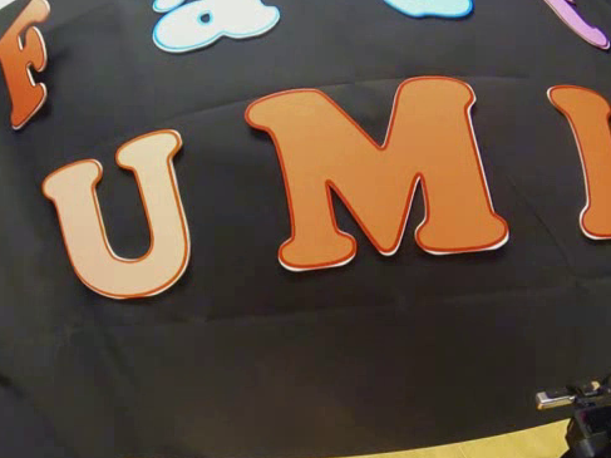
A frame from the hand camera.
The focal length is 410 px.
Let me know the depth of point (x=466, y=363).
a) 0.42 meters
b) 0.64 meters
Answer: b)
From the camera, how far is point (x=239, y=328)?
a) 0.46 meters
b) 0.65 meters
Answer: b)
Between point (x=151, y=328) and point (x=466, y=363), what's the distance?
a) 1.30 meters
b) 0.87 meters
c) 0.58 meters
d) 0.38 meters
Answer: c)
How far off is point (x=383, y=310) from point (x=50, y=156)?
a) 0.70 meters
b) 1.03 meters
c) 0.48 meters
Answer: a)
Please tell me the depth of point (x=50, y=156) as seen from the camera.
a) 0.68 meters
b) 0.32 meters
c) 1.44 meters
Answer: a)
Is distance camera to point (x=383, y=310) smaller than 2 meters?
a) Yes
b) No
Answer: a)
